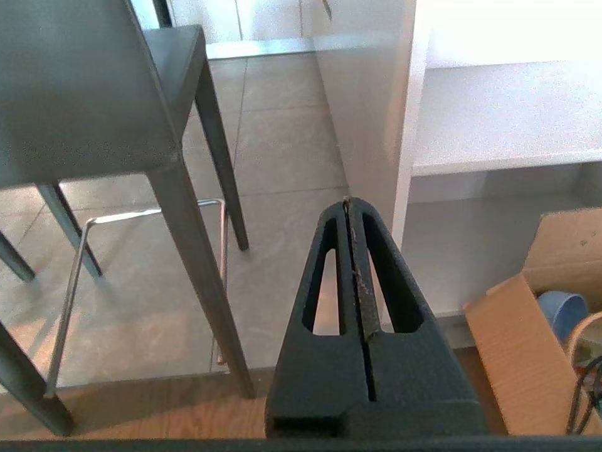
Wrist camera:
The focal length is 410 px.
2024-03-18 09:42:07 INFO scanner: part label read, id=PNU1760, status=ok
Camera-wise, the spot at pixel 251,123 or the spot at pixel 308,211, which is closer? spot at pixel 308,211
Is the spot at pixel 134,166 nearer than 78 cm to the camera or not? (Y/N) Y
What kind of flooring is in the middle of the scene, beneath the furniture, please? Grey floor tiles
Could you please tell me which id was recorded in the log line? PNU1760
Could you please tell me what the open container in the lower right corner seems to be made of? Brown cardboard
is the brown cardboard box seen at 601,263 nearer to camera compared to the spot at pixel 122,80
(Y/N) N
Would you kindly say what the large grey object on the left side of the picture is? It is a tall grey chair with a metal footrest.
